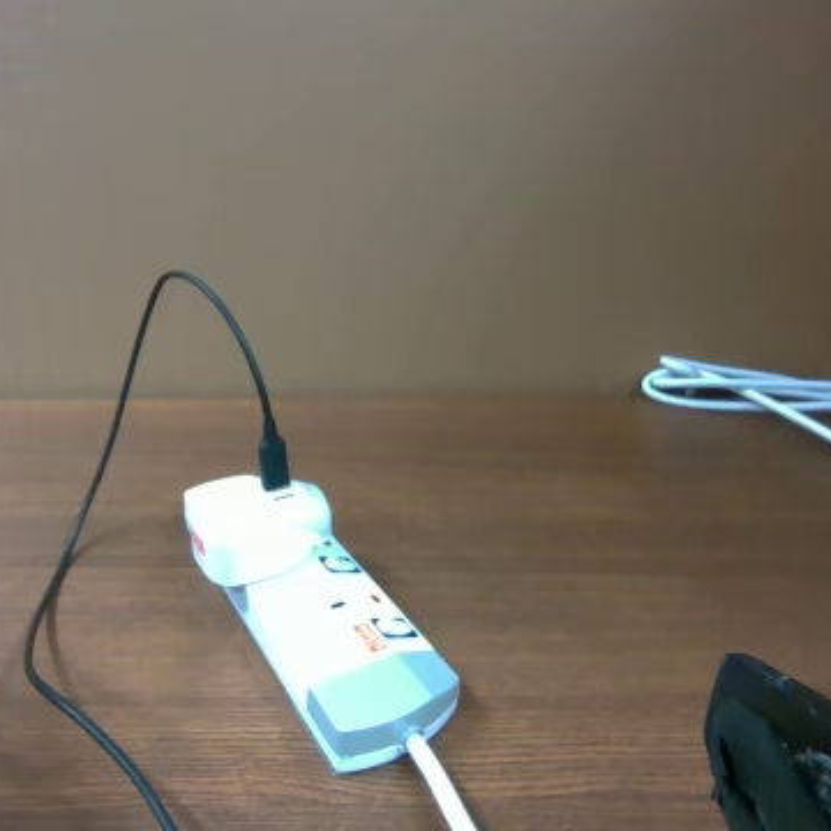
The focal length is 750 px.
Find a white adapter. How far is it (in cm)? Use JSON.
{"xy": [368, 679], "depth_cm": 31.8}
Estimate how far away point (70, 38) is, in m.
0.53
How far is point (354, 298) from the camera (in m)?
0.63
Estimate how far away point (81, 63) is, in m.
0.54
